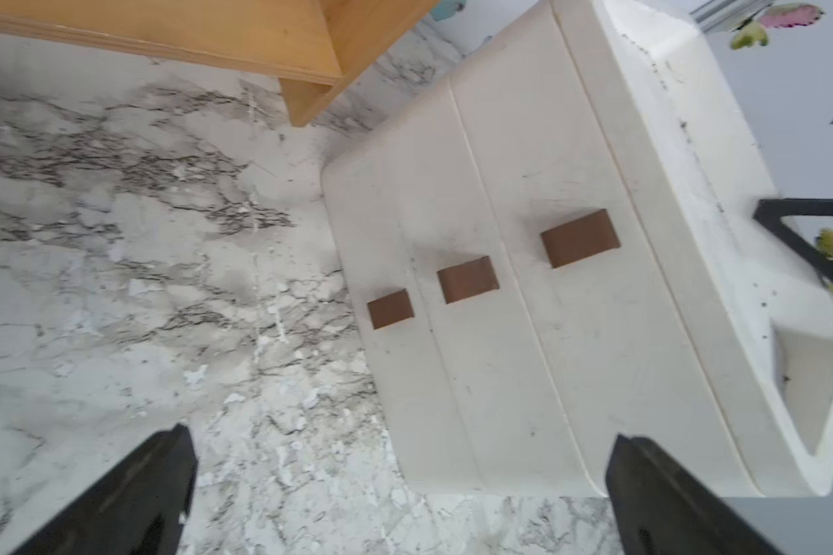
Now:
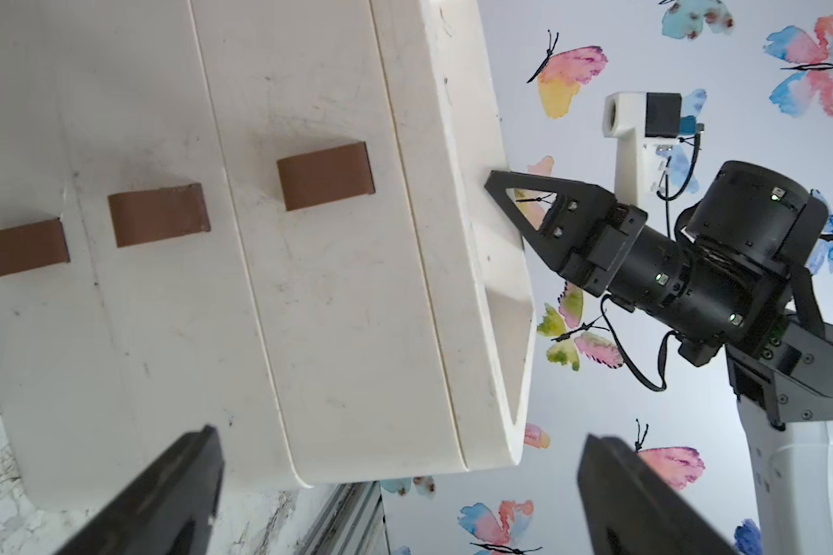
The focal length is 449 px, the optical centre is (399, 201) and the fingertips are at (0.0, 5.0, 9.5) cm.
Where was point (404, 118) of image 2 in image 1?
[635, 185]
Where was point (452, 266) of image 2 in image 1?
[702, 299]
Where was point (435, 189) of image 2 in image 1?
[674, 236]
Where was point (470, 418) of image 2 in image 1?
[751, 441]
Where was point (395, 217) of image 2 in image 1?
[641, 264]
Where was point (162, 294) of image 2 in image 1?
[473, 335]
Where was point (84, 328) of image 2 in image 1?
[428, 361]
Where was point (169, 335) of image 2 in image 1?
[481, 365]
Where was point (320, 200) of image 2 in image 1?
[577, 257]
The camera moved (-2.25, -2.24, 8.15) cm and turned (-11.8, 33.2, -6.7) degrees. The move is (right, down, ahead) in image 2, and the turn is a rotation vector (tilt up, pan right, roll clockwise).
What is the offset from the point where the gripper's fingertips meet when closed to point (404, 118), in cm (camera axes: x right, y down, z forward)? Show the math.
In image 1: (635, 185)
Lens distortion: small
Without the rotation = (635, 185) rotated by (11.8, -33.2, 6.7) degrees = (363, 106)
Disparity in x = 363 - 404 = -41 px
Pixels from centre = 363 - 399 = -36 px
Depth = (focal length * move right - pixels from centre * move ahead) / disparity = (449 * (-2.25) - (-36) * 8.15) / (-41) = (-1010.25 - (-293.4)) / (-41) = -716.85 / (-41) = 17.5 cm
Right of the camera: about 0.2 cm
Down from the camera: about -3.0 cm
Offset = (right, down, depth) - fingertips = (0.2, -3.0, 17.5) - (0.0, 5.0, 9.5) = (0.2, -8.0, 8.0) cm
Between the fingers? no
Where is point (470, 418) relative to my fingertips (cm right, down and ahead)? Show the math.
In image 1: (751, 441)
Lens distortion: small
Without the rotation = (751, 441) rotated by (11.8, -33.2, 6.7) degrees = (410, 314)
Disparity in y = 314 - 418 = -104 px
Pixels from centre = 314 - 201 = 113 px
Depth = (focal length * move down - pixels from centre * move ahead) / disparity = (449 * (-2.24) - 113 * 8.15) / (-104) = (-1005.76 - 920.95) / (-104) = -1926.71 / (-104) = 18.5 cm
Right of the camera: about 2.9 cm
Down from the camera: about 8.4 cm
Offset = (right, down, depth) - fingertips = (2.9, 8.4, 18.5) - (0.0, 5.0, 9.5) = (2.9, 3.4, 9.0) cm
Between the fingers? no
